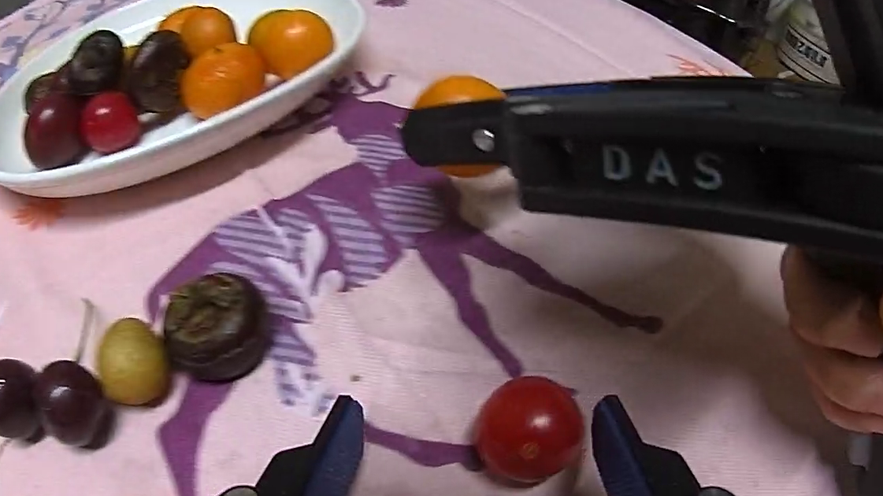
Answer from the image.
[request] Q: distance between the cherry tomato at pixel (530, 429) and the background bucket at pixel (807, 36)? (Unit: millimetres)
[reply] Roughly 1347 mm in a straight line.
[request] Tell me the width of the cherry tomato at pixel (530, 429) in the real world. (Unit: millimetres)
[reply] Around 30 mm across.
